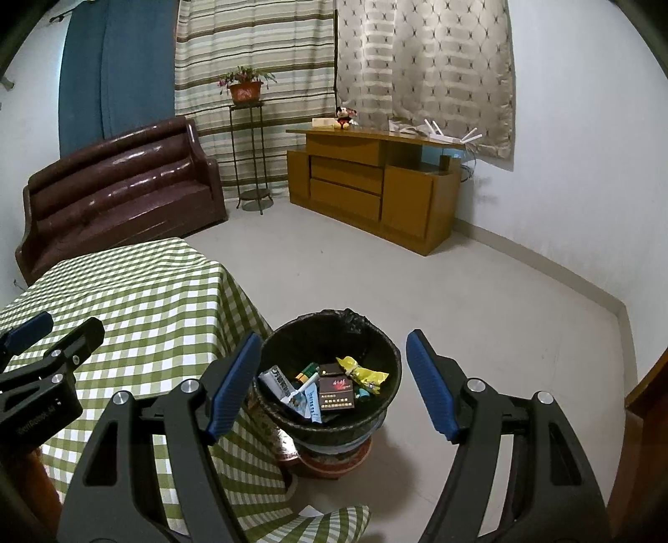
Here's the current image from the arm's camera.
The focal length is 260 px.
Not the pixel distance, the real one: how far is the spot at (220, 247) from the spot at (213, 194) in feet? Use a full sentence. Measured point to point, the spot at (220, 247) and the spot at (213, 194) are 1.7 feet apart.
What distance separates the spot at (282, 127) from the spot at (494, 238) in feet? Use a full sentence. In the real scene, the spot at (282, 127) and the spot at (494, 238) are separated by 6.4 feet, point to point.
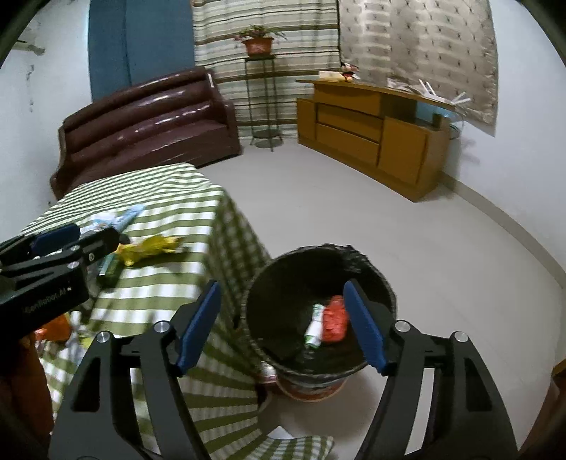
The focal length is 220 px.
Not the pixel distance, the real one: how far is the spot at (255, 52) from the spot at (121, 155) in feet? Use a full sentence. Measured point to point, the spot at (255, 52) and the spot at (121, 155) are 4.8 feet apart.
What distance separates the spot at (249, 161) from the spot at (256, 176) in feet? Use a full sentence. In the real scene, the spot at (249, 161) and the spot at (256, 176) are separated by 1.1 feet, point to point.
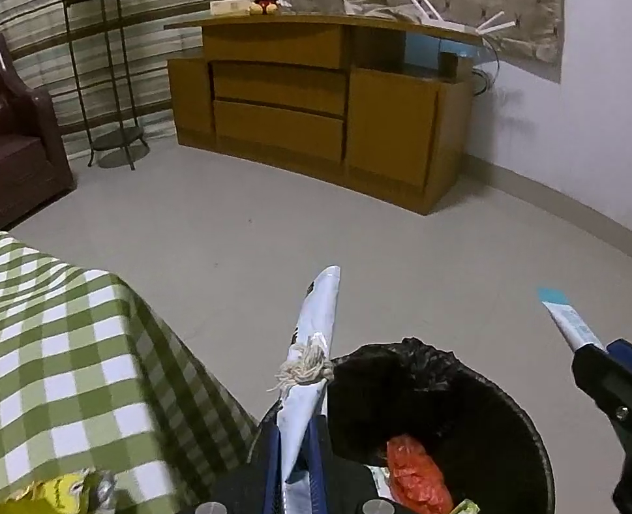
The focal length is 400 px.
Not the pixel distance, the real one: how far is the spot at (377, 370) from the spot at (62, 171) in feet? Use a full sentence. Measured point to point, the spot at (377, 370) and the spot at (62, 171) are 5.9 feet apart.
What distance separates the spot at (452, 69) from the spot at (530, 40) in feet? Use a full sentence. In the real scene, the spot at (452, 69) and the spot at (530, 40) are separated by 1.2 feet, point to point.
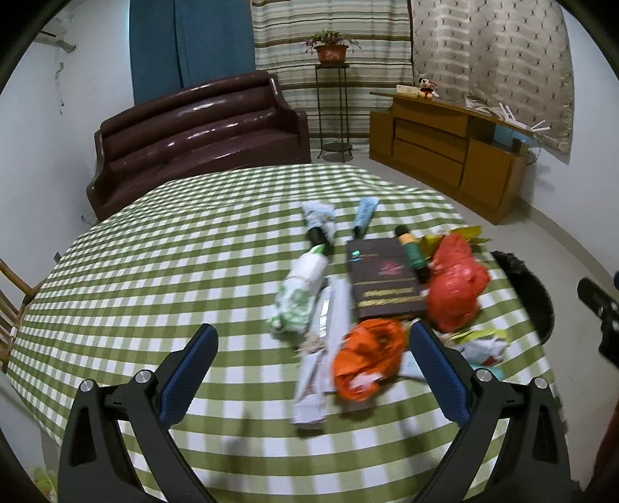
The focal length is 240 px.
Not the pixel distance, the real one: how far is the spot at (301, 225) from the spot at (490, 155) in feet? Use a full sentence. Measured point to point, the spot at (301, 225) and the spot at (490, 155) are 4.6 feet apart.
What distance separates the spot at (317, 162) from the spot at (321, 313) in feet? Use a full sentence. In the real scene, the spot at (317, 162) and the spot at (321, 313) are separated by 6.8 feet, point to point.
